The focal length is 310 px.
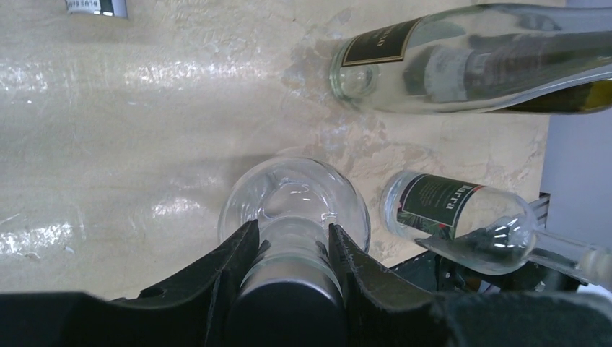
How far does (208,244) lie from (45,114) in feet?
0.54

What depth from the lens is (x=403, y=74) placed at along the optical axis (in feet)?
0.82

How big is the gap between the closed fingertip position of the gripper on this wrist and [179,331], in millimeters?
96

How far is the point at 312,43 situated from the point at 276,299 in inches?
11.55

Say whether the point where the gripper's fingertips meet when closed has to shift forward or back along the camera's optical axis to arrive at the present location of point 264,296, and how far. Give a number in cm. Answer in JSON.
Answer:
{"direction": "back", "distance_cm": 6.8}

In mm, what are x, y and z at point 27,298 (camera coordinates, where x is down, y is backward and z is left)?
(13, -33, 30)

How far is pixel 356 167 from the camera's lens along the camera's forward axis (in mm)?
383

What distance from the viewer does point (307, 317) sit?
0.08 metres

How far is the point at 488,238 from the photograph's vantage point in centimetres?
30.5

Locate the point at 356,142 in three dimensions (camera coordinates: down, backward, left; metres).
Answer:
(-0.040, -0.375, -0.055)

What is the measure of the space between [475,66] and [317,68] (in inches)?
6.47

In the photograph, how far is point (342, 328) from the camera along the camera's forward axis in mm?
81

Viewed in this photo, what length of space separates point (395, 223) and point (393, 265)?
9.7cm

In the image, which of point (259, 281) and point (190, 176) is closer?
point (259, 281)

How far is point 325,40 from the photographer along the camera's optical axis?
1.070ft

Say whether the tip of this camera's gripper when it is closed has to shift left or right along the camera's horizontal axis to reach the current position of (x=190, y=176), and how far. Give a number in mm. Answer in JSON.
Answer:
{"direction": "left", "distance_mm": 100}

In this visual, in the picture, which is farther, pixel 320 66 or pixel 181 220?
pixel 320 66

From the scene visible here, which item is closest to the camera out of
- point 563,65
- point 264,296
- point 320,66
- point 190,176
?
point 264,296

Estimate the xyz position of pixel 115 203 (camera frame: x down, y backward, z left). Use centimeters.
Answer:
(2.2, -25.2, 16.0)

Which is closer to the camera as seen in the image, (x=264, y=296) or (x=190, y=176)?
(x=264, y=296)

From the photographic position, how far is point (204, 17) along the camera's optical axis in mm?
261

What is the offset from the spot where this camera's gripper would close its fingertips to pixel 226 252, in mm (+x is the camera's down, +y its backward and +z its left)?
(1, 47, 20)

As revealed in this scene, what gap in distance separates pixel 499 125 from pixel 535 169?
0.20m

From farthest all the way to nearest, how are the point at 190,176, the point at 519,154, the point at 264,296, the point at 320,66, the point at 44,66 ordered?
the point at 519,154 > the point at 320,66 > the point at 190,176 > the point at 44,66 > the point at 264,296

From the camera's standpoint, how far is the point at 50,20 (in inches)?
8.28

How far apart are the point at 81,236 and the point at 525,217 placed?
401mm

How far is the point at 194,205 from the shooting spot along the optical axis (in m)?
0.29
